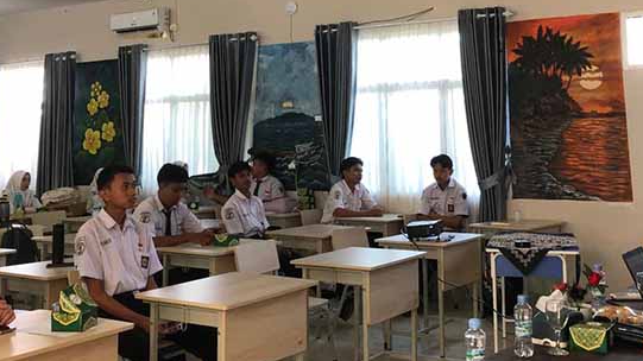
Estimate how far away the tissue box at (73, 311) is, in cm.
259.6
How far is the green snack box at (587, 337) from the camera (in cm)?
240.2
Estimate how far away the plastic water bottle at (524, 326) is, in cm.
237.5
